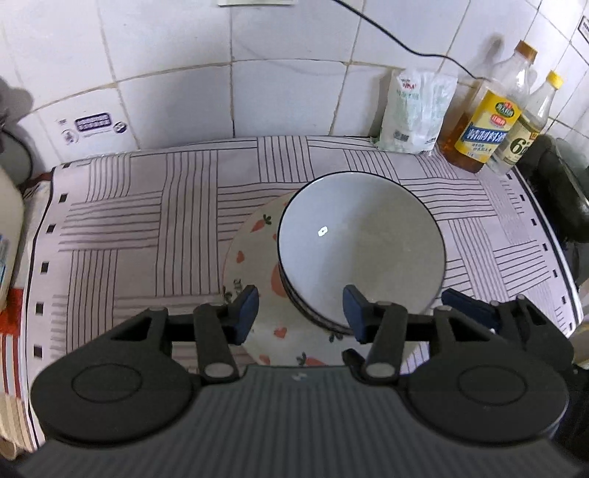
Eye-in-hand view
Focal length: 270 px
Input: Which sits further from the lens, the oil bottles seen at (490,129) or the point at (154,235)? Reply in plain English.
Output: I think the oil bottles seen at (490,129).
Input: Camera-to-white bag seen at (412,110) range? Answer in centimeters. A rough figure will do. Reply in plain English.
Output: Close to 34 centimetres.
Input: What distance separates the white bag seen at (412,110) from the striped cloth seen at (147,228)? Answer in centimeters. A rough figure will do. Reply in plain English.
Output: Best guess: 38 centimetres.
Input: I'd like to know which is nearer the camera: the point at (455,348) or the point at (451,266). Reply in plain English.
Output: The point at (455,348) is closer to the camera.
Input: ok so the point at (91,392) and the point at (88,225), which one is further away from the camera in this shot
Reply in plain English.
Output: The point at (88,225) is deeper.
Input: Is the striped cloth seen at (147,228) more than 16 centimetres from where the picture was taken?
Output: yes
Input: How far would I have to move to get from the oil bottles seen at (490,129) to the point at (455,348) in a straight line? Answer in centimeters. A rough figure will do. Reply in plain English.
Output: approx 43 centimetres
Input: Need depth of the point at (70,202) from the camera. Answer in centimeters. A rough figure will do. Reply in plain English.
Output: It's 29 centimetres away.
